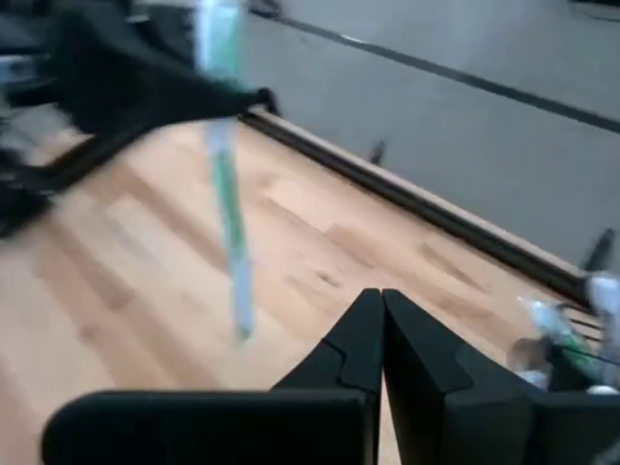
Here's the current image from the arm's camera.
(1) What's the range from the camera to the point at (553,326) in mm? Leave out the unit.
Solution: 322
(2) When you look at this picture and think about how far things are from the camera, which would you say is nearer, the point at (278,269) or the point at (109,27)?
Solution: point at (109,27)
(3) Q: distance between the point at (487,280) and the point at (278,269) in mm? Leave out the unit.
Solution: 263
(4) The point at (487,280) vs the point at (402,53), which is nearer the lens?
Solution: point at (487,280)
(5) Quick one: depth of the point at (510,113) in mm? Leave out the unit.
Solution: 1838
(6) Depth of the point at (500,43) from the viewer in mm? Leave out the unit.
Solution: 2160
